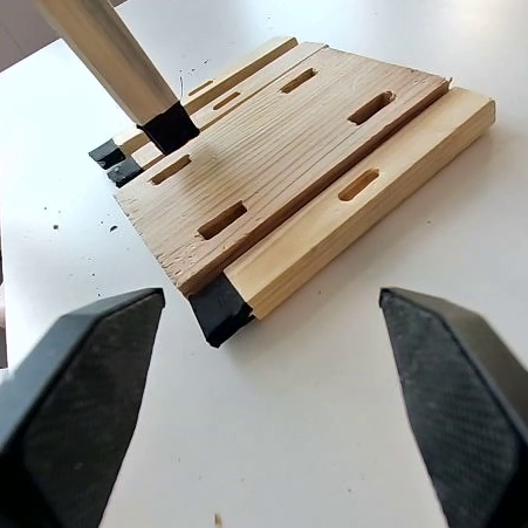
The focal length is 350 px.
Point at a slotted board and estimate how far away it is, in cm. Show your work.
Location: (205, 203)
Endpoints: (150, 247), (382, 62)
Apparent size = sqrt((382 - 150)^2 + (247 - 62)^2) = 297 px
True size ≈ 21.8 cm
Distance = focal length * true size / apparent size = 350 * 21.8 / 297 = 25.7 cm
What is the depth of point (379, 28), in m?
0.36
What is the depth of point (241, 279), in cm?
19.1
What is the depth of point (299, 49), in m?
0.32
